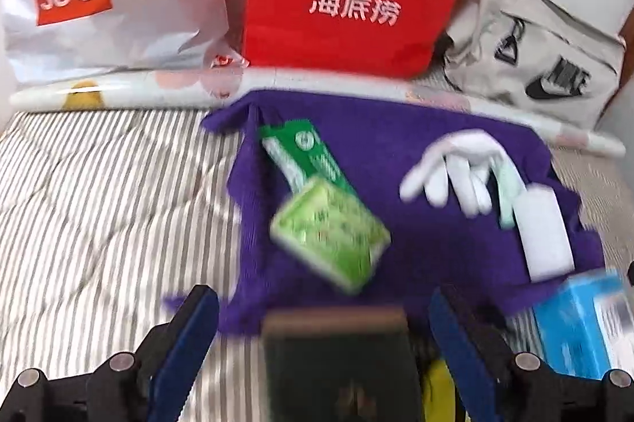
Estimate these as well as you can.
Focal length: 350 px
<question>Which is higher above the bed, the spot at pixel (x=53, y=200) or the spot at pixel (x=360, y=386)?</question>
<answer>the spot at pixel (x=360, y=386)</answer>
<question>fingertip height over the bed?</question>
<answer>11.0 cm</answer>
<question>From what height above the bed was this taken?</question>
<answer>23.3 cm</answer>
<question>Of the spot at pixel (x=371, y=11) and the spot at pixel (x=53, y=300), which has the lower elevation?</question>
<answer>the spot at pixel (x=53, y=300)</answer>
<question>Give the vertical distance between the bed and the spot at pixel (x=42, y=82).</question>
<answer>3.6 cm</answer>
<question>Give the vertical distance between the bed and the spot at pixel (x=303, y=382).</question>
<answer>6.3 cm</answer>
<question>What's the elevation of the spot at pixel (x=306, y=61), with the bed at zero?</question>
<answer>1.7 cm</answer>
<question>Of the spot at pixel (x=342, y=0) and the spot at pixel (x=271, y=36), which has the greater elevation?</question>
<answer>the spot at pixel (x=342, y=0)</answer>
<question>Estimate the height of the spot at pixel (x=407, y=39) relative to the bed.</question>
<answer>6.5 cm</answer>
